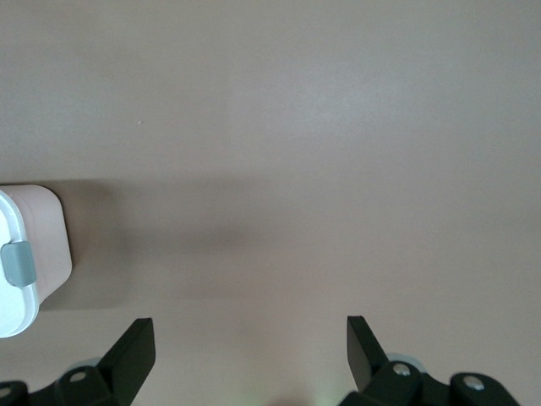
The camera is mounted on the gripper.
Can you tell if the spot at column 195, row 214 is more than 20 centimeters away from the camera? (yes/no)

Yes.

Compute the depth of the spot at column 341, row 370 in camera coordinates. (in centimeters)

Depth: 66.9 centimeters.

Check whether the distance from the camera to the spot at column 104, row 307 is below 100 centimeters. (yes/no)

Yes.

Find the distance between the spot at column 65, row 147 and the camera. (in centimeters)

Around 58.3 centimeters.

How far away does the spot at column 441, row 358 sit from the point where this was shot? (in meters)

Depth: 0.658 meters.

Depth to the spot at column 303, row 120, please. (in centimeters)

About 56.4 centimeters from the camera.

